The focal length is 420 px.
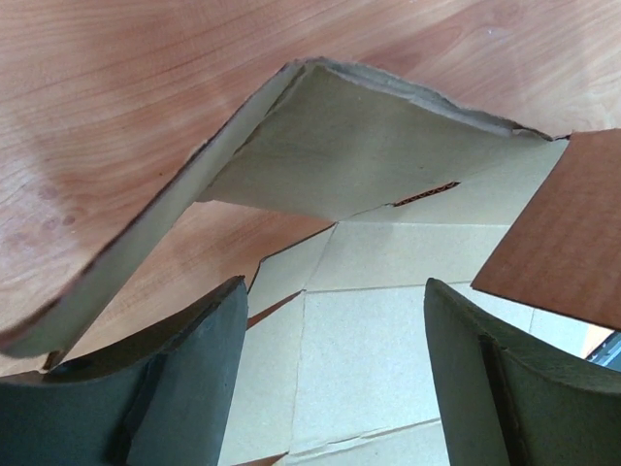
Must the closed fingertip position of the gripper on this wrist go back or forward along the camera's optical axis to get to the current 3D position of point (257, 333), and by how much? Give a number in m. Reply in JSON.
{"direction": "forward", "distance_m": 0.045}

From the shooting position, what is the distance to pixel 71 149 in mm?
150

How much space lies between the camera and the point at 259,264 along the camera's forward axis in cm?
18.8

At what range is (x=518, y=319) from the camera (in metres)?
0.266

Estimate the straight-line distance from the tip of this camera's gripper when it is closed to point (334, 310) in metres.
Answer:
0.062

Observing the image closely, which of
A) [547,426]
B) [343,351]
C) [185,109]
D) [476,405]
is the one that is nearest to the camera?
[547,426]

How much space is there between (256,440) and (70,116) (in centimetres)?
16.2

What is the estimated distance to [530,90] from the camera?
0.229 metres

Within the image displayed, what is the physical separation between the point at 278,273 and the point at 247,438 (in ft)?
0.273

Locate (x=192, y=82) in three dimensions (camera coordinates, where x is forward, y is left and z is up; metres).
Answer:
(0.161, 0.044, 0.057)

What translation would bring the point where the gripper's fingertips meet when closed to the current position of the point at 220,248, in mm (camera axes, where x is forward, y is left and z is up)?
(30, 46, 13)

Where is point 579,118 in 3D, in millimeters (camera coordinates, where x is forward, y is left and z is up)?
(251, -169, 72)

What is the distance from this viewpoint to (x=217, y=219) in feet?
0.577

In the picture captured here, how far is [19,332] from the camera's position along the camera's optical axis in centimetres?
15.6

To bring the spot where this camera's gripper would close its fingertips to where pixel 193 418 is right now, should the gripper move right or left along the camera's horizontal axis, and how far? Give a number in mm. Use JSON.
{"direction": "left", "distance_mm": 35}

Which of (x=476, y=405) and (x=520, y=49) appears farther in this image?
(x=520, y=49)

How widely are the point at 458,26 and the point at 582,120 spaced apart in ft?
0.379

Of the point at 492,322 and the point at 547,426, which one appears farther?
the point at 492,322

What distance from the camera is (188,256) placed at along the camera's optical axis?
174 millimetres

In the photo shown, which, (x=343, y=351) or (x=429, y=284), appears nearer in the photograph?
(x=429, y=284)

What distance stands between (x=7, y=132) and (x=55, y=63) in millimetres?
28

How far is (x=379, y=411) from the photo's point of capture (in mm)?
233

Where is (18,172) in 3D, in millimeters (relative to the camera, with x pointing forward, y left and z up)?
(146, 97, 20)

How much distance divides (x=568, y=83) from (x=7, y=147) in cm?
27.9

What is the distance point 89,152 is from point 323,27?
0.104m

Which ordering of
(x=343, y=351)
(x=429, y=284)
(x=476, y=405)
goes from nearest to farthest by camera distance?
(x=476, y=405)
(x=429, y=284)
(x=343, y=351)

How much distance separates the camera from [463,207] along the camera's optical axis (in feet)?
0.716
